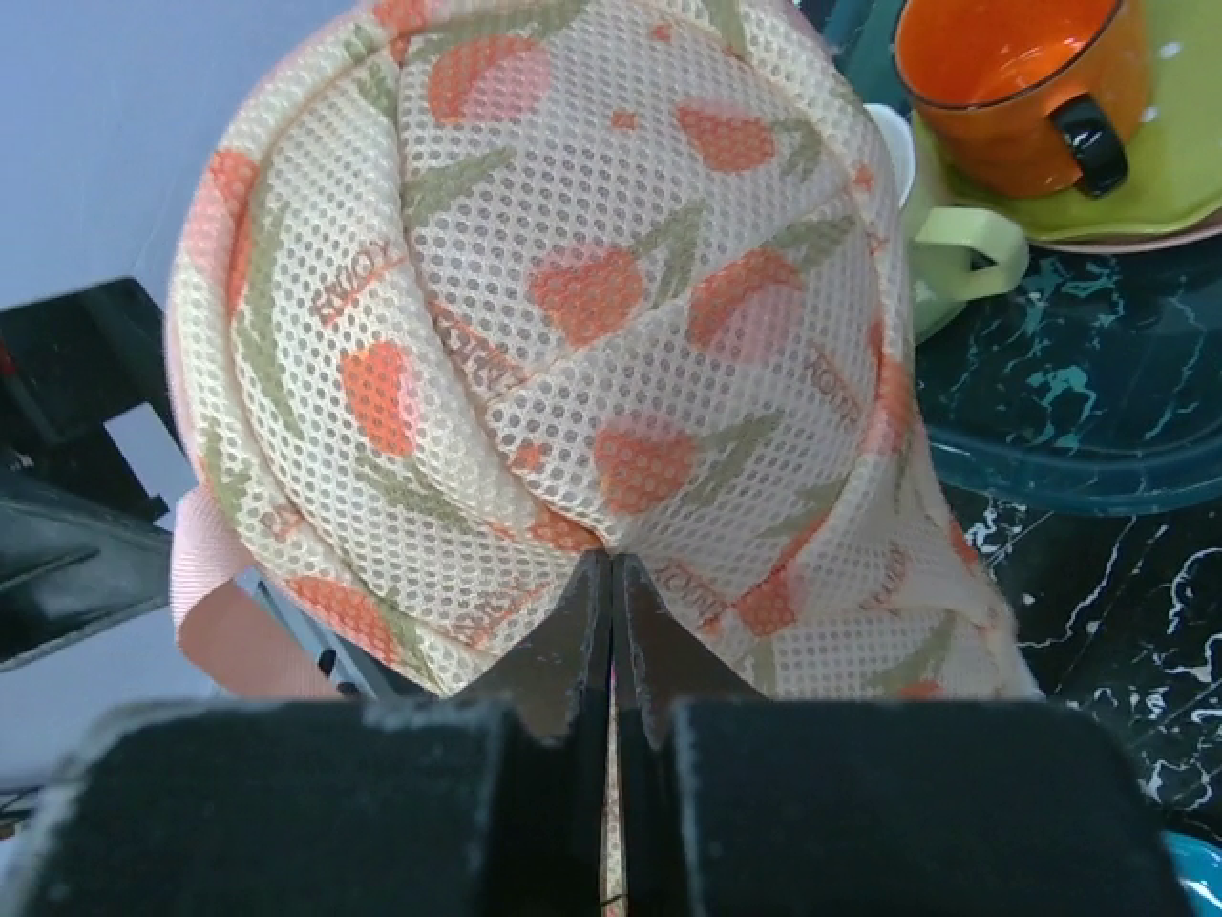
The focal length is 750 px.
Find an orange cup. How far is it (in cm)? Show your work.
Position in the image: (1003, 77)
Edge pixels: (911, 98), (1148, 98)
Size in pixels = 1148 - 911 = 237 px
Physical size ~ 10.3 cm
Depth = focal length * physical size / size in pixels = 750 * 10.3 / 237 = 32.6 cm
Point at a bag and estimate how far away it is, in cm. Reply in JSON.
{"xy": [554, 287], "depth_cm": 12.8}
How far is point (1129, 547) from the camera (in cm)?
31.6
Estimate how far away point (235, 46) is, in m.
0.575
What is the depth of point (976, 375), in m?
0.372
